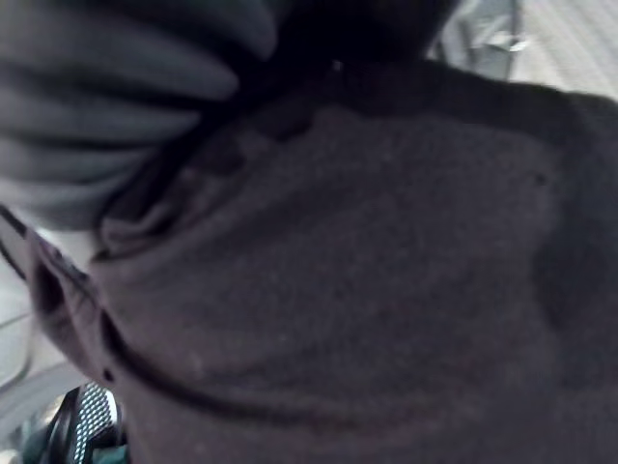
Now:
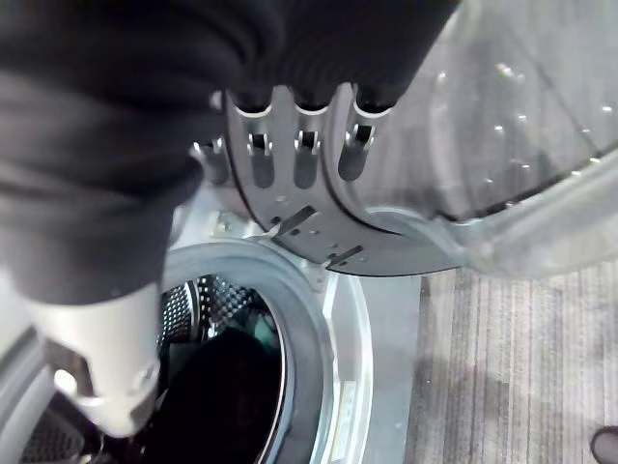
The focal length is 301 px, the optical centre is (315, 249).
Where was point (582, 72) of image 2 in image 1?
out of view
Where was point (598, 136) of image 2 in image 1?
out of view
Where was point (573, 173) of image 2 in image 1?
out of view
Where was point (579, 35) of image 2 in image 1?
out of view
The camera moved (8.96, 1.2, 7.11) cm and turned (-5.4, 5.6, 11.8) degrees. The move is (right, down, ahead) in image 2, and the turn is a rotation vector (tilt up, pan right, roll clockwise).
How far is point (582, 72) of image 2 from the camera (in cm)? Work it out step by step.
In image 1: out of view, so can't triangulate
Depth ≈ 4.5 cm
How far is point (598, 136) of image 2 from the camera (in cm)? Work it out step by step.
In image 1: out of view, so can't triangulate
Depth ≈ 4.9 cm
